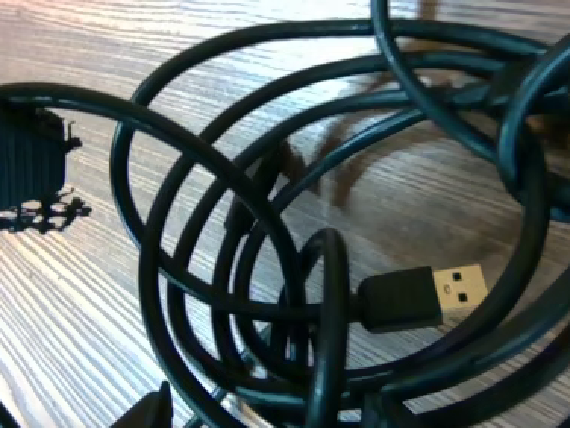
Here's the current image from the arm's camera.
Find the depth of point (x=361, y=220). I'd estimate 17.0 cm.
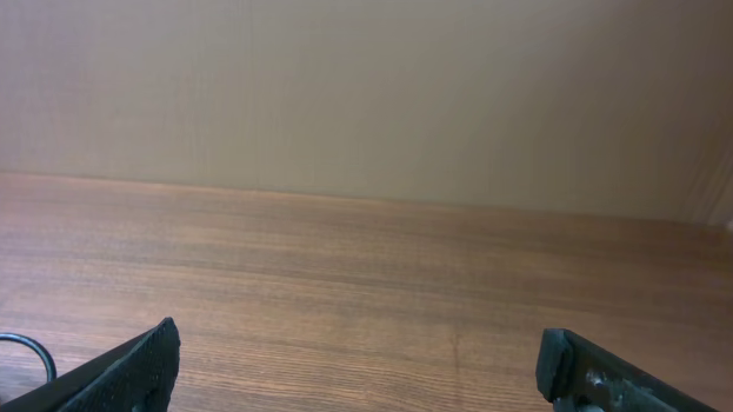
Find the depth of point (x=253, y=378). I'd estimate 30.4 cm.
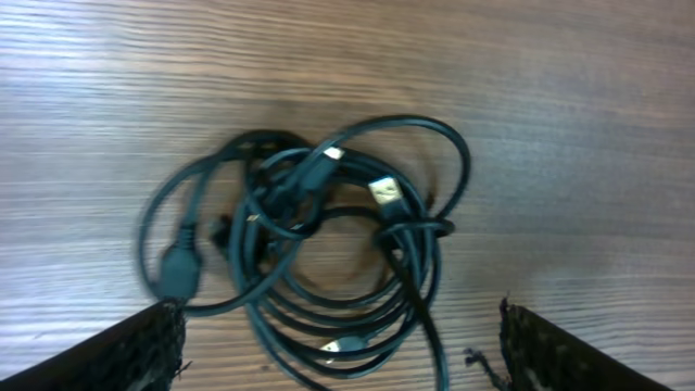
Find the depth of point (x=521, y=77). I'd estimate 21.1 cm.
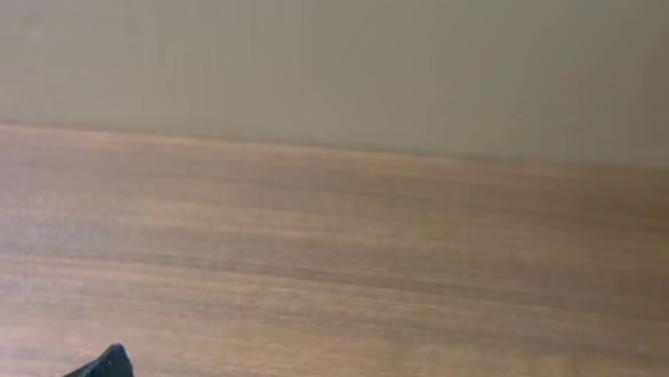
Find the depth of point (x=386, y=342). I'd estimate 37.9 cm.
